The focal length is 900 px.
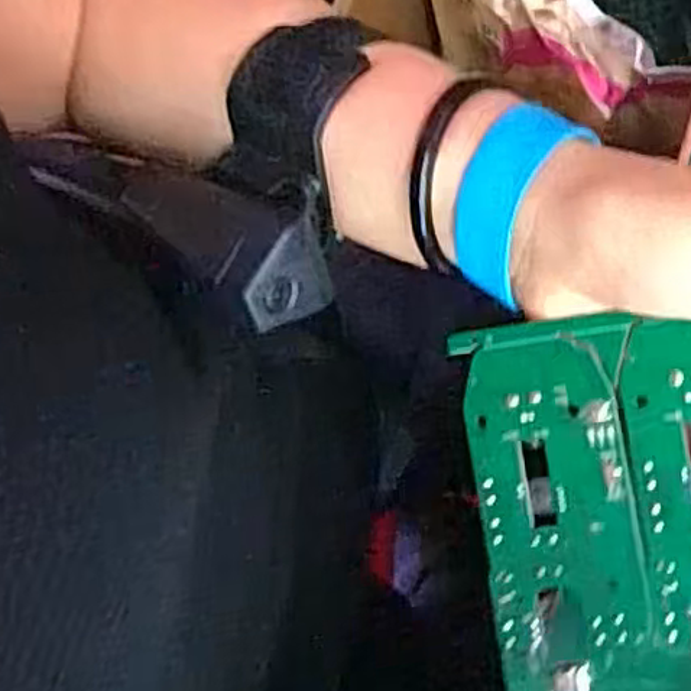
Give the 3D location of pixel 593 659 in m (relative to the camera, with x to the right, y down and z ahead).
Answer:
(0.072, 0.090, 0.260)

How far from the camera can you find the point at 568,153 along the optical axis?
0.23 meters

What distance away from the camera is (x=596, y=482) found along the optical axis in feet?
0.82

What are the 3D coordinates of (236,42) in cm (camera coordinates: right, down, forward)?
(-3.3, -9.6, 28.8)

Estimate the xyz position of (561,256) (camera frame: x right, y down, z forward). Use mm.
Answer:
(57, -23, 228)

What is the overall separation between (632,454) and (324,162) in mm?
126

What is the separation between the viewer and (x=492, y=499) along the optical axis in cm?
26.8

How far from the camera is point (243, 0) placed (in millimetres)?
292

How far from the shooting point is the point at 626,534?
0.25 metres

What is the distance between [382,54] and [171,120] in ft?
0.23

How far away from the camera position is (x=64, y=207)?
0.29 m

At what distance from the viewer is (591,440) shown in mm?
250

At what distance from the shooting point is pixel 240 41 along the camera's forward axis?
0.29 meters

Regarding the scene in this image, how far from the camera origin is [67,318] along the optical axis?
0.986ft
